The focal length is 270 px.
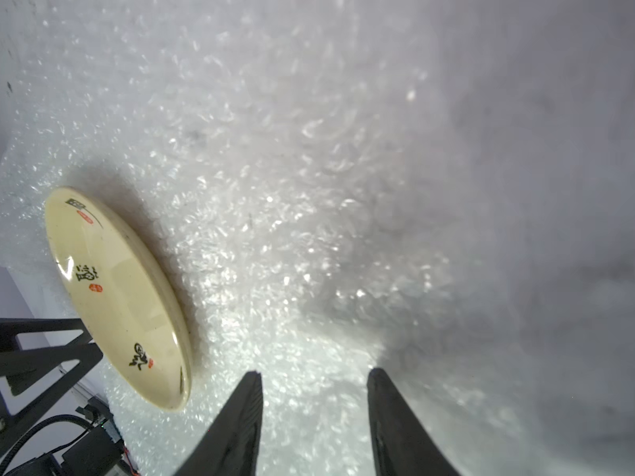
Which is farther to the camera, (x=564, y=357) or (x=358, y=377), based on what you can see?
(x=358, y=377)

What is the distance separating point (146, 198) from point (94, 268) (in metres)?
0.09

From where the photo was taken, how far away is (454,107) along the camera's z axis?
6.4cm

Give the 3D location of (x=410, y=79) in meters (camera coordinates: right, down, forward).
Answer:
(0.023, -0.036, 0.066)

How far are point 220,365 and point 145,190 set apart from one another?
11.1 centimetres

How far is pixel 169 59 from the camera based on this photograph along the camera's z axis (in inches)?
4.06

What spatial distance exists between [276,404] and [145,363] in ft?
0.37

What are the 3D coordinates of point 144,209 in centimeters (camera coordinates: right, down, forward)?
(-10.2, -1.6, 15.4)

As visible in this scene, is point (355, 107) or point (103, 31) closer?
point (355, 107)

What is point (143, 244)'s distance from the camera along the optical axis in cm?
15.5

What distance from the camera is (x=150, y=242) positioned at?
6.52 inches

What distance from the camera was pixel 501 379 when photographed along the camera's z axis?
0.08 metres

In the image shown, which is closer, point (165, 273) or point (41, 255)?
point (165, 273)

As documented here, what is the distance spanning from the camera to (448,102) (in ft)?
0.21

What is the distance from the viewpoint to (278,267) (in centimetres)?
11.3

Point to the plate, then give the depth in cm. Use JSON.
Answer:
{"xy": [113, 296], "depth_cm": 19.2}

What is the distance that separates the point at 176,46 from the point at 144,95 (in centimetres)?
3.3

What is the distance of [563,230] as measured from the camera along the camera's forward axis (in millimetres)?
62
